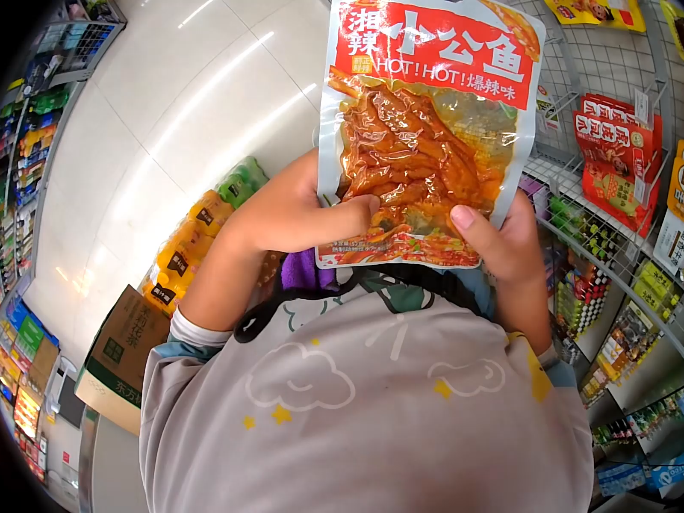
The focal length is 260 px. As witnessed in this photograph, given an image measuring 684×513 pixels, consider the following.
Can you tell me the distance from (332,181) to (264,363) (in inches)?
5.86

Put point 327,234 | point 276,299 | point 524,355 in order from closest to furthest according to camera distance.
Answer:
point 327,234, point 276,299, point 524,355

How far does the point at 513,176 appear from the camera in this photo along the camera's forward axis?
6.12 inches

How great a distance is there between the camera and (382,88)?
14.3 cm

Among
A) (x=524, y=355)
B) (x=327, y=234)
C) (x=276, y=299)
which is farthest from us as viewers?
(x=524, y=355)

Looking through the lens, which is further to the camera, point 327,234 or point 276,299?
point 276,299

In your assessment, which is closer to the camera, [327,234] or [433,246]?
[327,234]

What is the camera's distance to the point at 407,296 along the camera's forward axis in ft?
0.816

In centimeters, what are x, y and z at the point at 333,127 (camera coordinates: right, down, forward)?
(-0.7, -8.6, 16.1)

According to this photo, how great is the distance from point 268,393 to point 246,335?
57 mm

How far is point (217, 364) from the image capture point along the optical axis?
229mm

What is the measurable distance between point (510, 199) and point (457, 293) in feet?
0.449

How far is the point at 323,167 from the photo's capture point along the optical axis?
0.173 m

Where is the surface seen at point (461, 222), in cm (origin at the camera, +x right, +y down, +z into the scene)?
(8.5, -2.5, 17.1)

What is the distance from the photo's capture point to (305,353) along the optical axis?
0.200 m

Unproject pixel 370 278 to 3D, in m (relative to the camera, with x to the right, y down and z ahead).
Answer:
(0.029, 0.023, 0.270)

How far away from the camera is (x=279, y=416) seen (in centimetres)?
16.4

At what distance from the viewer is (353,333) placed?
0.223 meters

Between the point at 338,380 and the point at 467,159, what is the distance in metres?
0.193

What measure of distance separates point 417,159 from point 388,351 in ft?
0.530

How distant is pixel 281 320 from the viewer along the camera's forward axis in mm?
262

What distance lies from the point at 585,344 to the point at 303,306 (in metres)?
1.910
